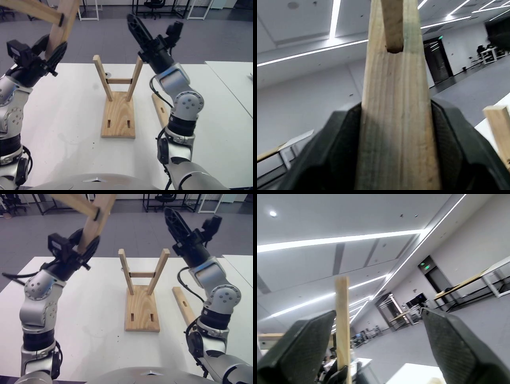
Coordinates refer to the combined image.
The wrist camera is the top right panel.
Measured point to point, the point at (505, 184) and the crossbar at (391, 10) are 0.09 m apart.
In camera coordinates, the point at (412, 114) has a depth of 0.08 m.
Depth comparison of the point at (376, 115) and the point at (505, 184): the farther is the point at (376, 115).
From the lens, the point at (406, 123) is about 0.07 m away.
